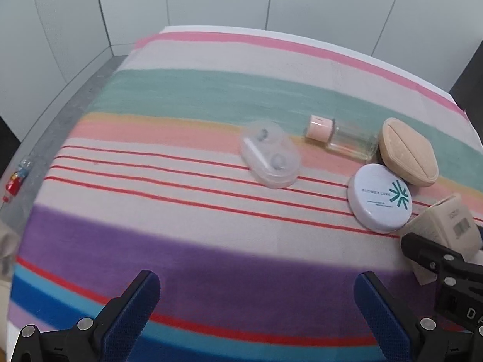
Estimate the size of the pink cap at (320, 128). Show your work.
Actual size: about 2.0 cm
Edges: (307, 125), (331, 132)
Apparent size = sqrt((331 - 307)^2 + (132 - 125)^2) = 25 px
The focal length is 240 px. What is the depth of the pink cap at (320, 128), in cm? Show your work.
Distance = focal length * actual size / apparent size = 240 * 2.0 / 25 = 19.2 cm
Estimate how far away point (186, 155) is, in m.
0.181
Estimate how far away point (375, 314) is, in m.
0.084
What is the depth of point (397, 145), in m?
0.170
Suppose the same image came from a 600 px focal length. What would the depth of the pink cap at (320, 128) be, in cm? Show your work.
Distance = focal length * actual size / apparent size = 600 * 2.0 / 25 = 48.0 cm
